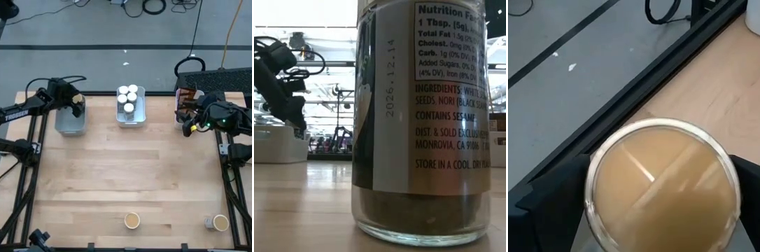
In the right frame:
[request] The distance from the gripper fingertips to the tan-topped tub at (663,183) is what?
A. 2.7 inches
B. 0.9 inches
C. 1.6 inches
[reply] B.
